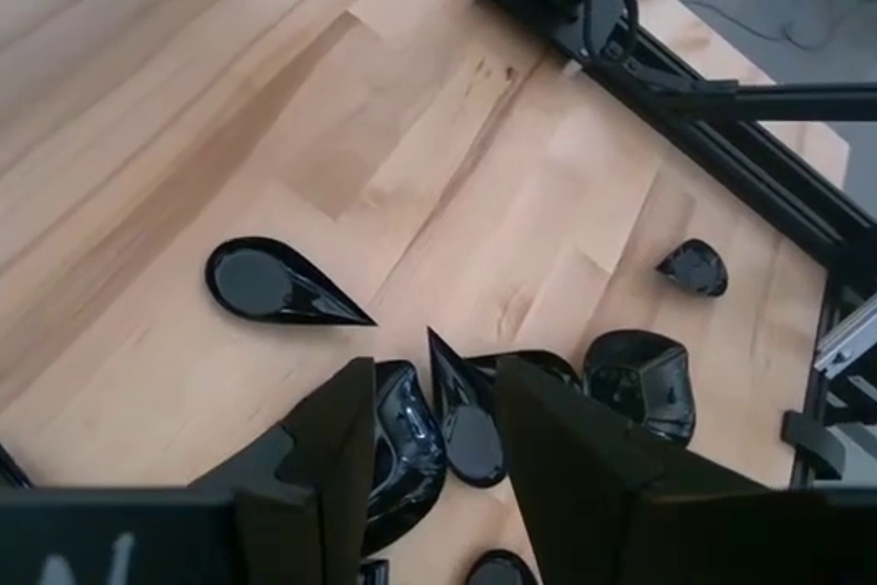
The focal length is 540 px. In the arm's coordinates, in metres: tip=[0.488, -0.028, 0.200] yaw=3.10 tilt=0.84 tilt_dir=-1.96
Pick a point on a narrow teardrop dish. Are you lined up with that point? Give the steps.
Narrow teardrop dish: at (461, 423)
Going straight down, the gripper lands at: (274, 475)
Offset right in the image: about 0.100 m
Offset up in the image: about 0.030 m
Image right, in the arm's axes = (cos(yaw), sin(yaw)) = (cos(3.10), sin(3.10)) = (-0.999, 0.042)
Image up, in the arm's axes = (-sin(yaw), cos(yaw)) = (-0.042, -0.999)
Move = offset right * image right + offset up * image up = 0.100 * (-0.999, 0.042) + 0.030 * (-0.042, -0.999) = (-0.101, -0.026) m
Target = tip + move = (0.488, -0.028) + (-0.101, -0.026) = (0.387, -0.054) m
Length of the move = sqrt((-0.101)^2 + (-0.026)^2) = 0.104 m
Lined up (within 0.02 m)? 0.104 >= 0.02, so no
